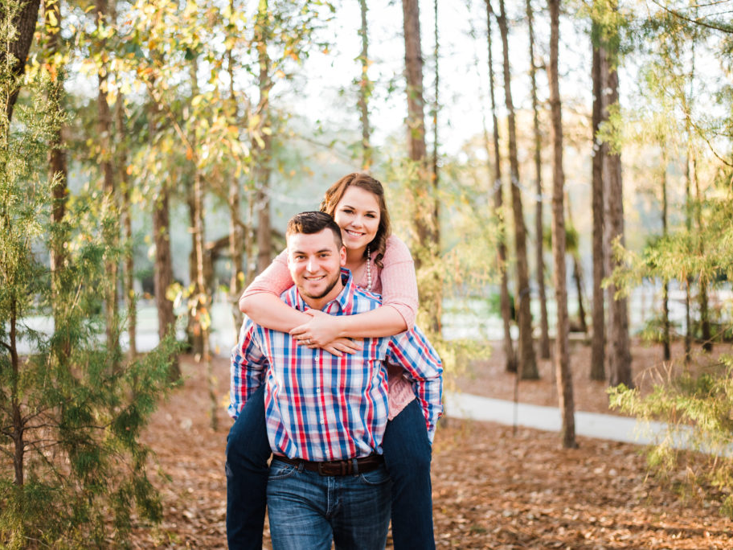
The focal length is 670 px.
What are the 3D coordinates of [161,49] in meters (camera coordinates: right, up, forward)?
(-1.63, 1.79, 5.33)

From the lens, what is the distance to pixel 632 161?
67.9 feet

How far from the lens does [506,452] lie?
962 cm

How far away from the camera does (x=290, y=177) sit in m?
8.25

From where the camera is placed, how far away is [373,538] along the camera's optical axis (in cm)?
262

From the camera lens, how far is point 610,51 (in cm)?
477

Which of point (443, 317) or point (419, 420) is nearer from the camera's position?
point (419, 420)

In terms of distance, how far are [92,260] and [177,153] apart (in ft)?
28.5

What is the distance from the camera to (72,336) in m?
3.58

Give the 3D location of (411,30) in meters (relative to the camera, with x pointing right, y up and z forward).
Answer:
(0.51, 2.80, 7.62)

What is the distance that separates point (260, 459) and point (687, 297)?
4.51 metres

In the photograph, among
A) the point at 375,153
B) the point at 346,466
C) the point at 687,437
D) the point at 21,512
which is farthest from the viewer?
the point at 375,153

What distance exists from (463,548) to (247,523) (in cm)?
320

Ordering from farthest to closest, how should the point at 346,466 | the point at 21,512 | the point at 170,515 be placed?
1. the point at 170,515
2. the point at 21,512
3. the point at 346,466

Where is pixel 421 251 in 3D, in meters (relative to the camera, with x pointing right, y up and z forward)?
(0.62, 0.27, 7.46)

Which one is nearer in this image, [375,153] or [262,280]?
[262,280]

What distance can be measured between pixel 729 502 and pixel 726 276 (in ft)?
5.08

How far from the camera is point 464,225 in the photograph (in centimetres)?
1080

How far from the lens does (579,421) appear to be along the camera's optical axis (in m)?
11.1

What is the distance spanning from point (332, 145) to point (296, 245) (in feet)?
12.7

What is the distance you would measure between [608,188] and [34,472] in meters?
10.3

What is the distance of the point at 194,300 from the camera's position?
7996 millimetres

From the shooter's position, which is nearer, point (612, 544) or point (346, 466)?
point (346, 466)
